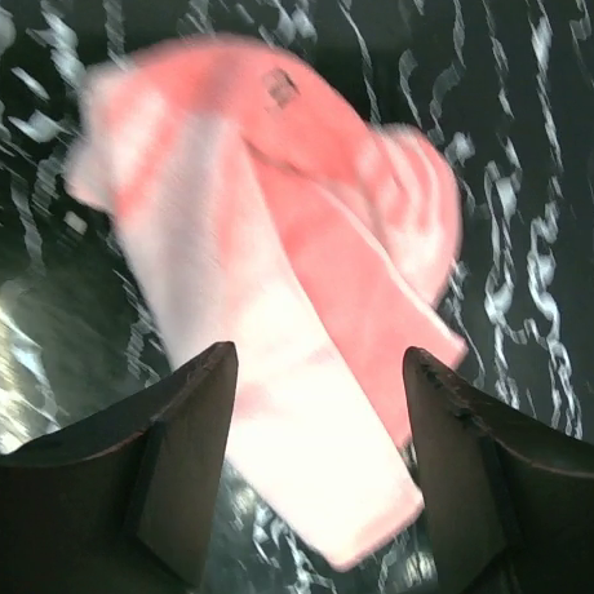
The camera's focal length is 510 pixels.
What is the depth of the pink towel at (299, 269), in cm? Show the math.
Physical size ≈ 18.8 cm
Edge pixels: (167, 349), (454, 178)
Size in the image = sqrt((454 - 167)^2 + (349 - 178)^2) = 334 px
Depth = focal length * physical size / size in the image = 510 * 18.8 / 334 = 28.7 cm
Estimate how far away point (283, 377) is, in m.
0.286
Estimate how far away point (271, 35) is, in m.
0.278
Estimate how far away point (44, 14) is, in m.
0.238
